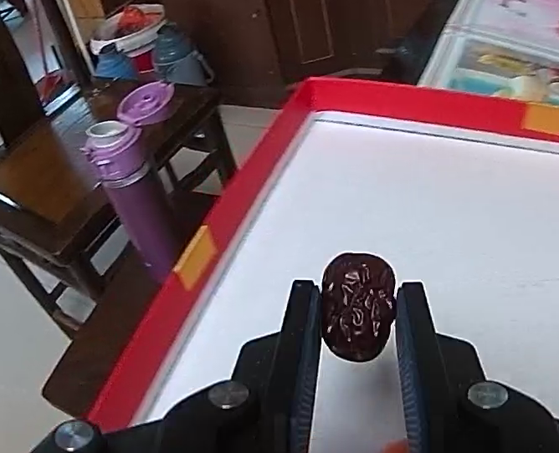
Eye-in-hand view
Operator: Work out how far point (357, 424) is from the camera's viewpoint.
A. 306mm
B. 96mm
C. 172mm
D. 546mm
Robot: C.
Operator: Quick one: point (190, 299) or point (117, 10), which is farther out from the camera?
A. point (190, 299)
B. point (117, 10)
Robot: B.
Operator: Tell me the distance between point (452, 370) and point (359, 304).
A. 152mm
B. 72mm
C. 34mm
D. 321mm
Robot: C.
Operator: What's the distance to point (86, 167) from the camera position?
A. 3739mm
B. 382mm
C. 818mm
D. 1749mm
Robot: C.
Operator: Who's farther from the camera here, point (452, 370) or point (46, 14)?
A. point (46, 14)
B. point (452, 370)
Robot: A.
